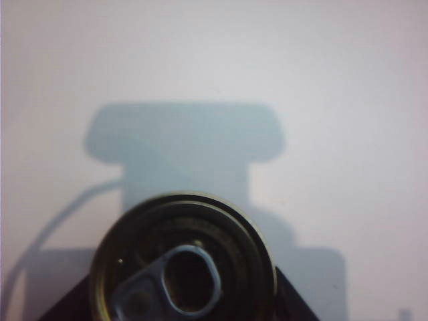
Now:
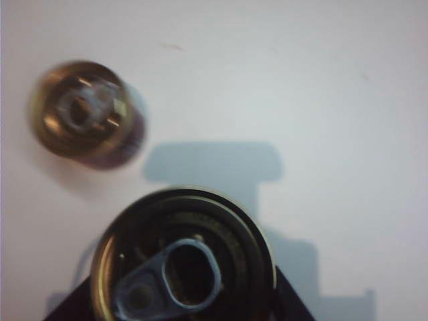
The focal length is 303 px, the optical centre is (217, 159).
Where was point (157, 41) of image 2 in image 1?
out of view
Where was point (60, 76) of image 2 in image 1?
out of view
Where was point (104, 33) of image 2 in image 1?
out of view
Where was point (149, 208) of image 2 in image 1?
on the gripper
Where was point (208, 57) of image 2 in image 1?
out of view
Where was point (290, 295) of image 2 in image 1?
on the gripper
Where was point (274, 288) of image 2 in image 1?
on the gripper
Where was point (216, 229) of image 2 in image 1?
moved
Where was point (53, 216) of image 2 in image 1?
out of view
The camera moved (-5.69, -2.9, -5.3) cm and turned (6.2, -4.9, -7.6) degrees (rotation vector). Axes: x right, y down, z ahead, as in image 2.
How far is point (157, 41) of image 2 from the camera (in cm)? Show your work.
In image 1: out of view, so can't triangulate
Depth by eye ≈ 21.0 cm
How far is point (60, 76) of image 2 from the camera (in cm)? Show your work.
In image 1: out of view, so can't triangulate
Depth by eye ≈ 16.5 cm
